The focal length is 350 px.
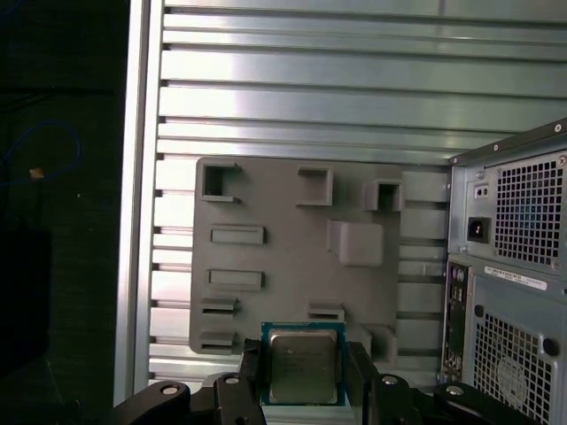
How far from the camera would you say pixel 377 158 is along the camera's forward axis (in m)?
0.376

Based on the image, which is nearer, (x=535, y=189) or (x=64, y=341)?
(x=535, y=189)

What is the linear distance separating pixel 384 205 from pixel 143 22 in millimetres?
326

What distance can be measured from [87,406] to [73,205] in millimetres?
717

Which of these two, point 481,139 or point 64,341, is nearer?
point 481,139

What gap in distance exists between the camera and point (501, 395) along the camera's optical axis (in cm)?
26.9

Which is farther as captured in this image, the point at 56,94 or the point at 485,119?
the point at 56,94

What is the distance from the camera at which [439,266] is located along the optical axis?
1.233 feet

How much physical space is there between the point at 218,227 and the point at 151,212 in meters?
0.080

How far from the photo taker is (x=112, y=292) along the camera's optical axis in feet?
4.030

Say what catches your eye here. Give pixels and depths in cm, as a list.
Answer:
- slatted counter (310, 98): 37.7 cm
- computer case (514, 266): 26.0 cm
- cpu (303, 365): 15.1 cm
- grey fixture plate (283, 266): 37.0 cm

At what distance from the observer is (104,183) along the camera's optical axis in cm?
122.8

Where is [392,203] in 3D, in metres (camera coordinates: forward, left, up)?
(0.352, -0.109, 0.014)

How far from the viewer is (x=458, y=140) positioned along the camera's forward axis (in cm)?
37.5

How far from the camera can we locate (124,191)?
0.379 meters

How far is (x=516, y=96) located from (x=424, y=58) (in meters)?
0.107

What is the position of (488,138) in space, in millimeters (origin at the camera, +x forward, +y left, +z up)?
(375, -221, 85)

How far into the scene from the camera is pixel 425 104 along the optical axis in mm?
375
